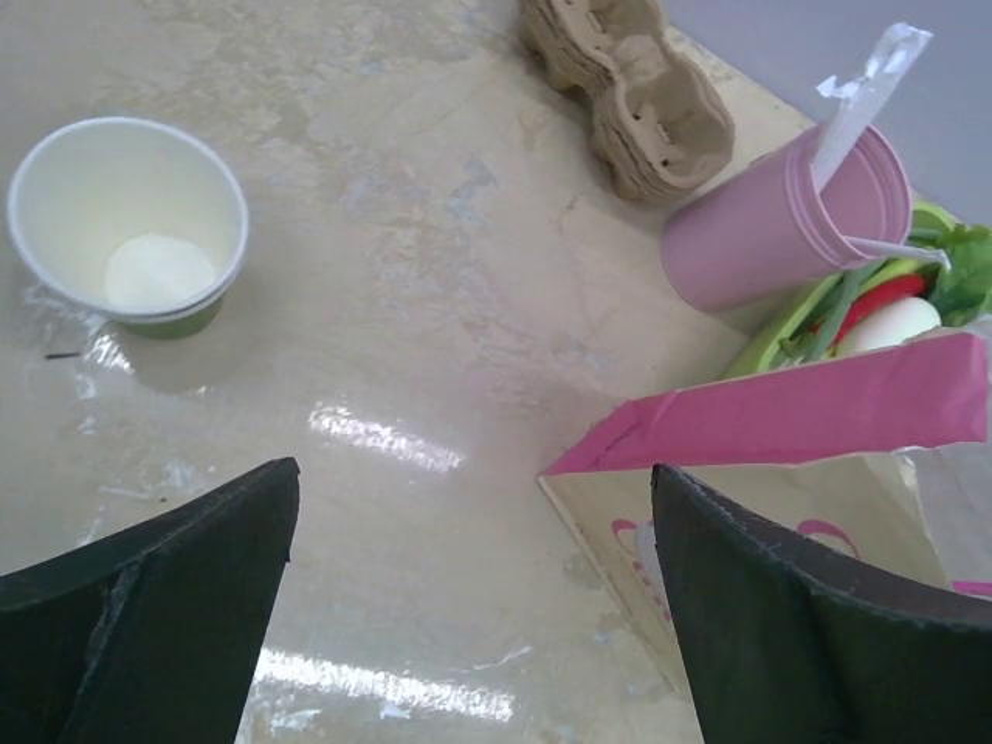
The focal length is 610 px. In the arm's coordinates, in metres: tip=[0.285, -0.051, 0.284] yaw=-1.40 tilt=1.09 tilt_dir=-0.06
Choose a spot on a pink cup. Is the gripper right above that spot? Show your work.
Pink cup: pixel (760, 236)
Going straight down, the gripper lands at: (325, 491)
Error right in the image ≈ 0.286 m
Error up in the image ≈ 0.184 m
Image right, in the arm's axes = (cos(yaw), sin(yaw)) = (cos(-1.40), sin(-1.40)) = (0.170, -0.985)
Image up, in the arm's axes = (-sin(yaw), cos(yaw)) = (0.985, 0.170)
Move = error right × image right + error up × image up = 0.286 × (0.170, -0.985) + 0.184 × (0.985, 0.170) = (0.230, -0.250) m
Target = tip + move = (0.285, -0.051) + (0.230, -0.250) = (0.515, -0.301) m
Distance to move = √(0.230² + (-0.250)²) = 0.340 m
Lined up (within 0.02 m)? 0.340 ≥ 0.02, so no
